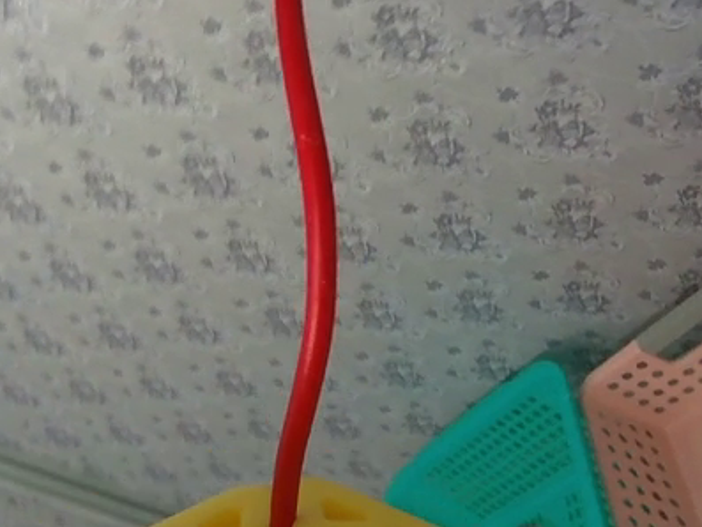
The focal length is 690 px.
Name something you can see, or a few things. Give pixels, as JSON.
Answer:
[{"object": "red cable", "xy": [320, 274]}]

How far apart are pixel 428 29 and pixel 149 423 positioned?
54.8cm

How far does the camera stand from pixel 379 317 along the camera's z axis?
63.3 centimetres

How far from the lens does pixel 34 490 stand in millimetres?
843

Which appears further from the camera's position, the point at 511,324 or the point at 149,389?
the point at 149,389

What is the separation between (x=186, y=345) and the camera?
675 millimetres

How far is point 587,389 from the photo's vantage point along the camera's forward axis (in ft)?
1.887

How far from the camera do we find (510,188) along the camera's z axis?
0.530 meters

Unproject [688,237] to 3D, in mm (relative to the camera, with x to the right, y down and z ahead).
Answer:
(255, -20, 555)

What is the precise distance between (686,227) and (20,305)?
0.589 metres

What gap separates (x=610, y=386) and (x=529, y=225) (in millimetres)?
145

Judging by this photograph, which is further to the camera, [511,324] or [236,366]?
[236,366]

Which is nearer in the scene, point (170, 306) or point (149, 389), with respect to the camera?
point (170, 306)

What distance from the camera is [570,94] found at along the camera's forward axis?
1.560ft

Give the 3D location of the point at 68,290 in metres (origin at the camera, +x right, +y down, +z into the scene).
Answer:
(-0.269, 0.026, 0.631)

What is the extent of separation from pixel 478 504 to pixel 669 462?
210 millimetres

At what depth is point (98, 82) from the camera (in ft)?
1.571

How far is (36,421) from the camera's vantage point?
2.593 ft
